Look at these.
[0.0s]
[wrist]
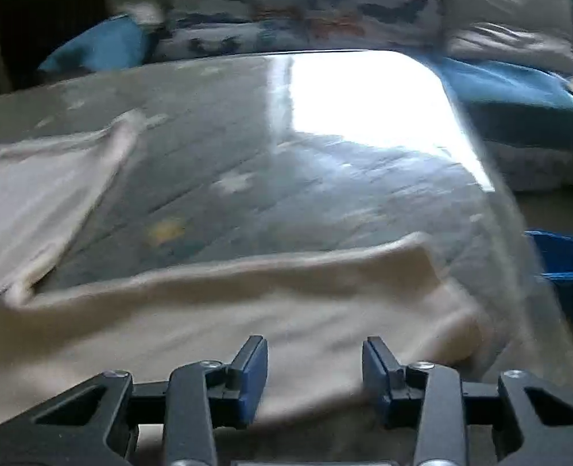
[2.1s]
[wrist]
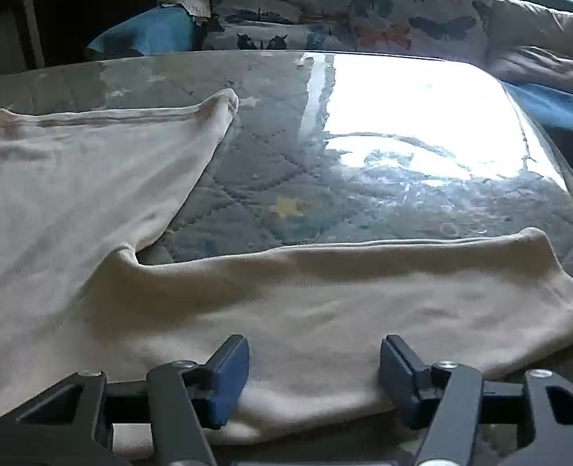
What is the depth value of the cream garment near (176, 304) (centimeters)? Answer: Approx. 18.5cm
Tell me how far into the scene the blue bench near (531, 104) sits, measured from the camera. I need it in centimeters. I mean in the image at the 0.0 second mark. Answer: Approx. 109.0cm
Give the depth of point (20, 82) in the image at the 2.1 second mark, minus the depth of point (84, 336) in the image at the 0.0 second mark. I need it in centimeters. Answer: 33.6cm
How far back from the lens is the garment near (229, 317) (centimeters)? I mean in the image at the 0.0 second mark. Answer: Approx. 19.5cm
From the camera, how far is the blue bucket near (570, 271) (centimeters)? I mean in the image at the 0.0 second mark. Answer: Approx. 89.3cm
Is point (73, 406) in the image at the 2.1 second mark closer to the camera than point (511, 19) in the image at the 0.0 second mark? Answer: Yes
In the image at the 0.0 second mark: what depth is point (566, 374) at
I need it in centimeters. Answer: Approx. 15.3cm
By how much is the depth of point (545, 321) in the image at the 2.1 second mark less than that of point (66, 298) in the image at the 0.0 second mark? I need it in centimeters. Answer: 2.9cm
